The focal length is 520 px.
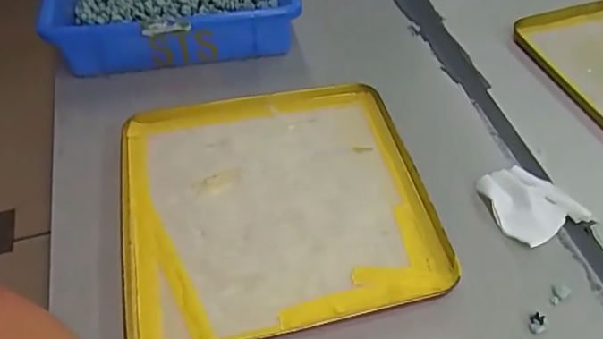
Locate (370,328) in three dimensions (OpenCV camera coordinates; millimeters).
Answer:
(50, 115, 368)

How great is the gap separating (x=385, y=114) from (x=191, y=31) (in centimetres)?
21.6

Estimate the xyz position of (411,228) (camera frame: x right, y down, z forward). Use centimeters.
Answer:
(9.2, 4.9, 42.5)

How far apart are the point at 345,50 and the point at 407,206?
0.471 meters

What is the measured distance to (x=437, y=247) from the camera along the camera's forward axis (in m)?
0.409

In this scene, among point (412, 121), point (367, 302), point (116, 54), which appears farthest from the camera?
point (412, 121)

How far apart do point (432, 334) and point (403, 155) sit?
6.76 inches

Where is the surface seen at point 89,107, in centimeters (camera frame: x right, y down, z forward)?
(-20.8, -6.0, 54.4)

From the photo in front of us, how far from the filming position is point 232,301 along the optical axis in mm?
382

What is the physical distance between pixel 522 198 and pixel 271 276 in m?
0.219

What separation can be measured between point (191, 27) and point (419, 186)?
0.283 m

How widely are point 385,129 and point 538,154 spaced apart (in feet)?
0.479

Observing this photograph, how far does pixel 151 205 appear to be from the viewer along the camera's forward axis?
0.444 metres

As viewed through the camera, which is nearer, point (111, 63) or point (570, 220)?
point (570, 220)

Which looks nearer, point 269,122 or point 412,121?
point 269,122

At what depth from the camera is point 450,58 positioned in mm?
585

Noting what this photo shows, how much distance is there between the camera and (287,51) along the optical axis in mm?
588

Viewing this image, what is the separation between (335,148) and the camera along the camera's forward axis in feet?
1.605

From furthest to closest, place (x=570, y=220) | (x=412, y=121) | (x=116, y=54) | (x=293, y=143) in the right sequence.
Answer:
1. (x=412, y=121)
2. (x=116, y=54)
3. (x=293, y=143)
4. (x=570, y=220)

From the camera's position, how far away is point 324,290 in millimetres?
386

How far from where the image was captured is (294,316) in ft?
1.217

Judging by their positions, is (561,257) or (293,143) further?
(293,143)

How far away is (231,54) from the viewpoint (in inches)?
23.22
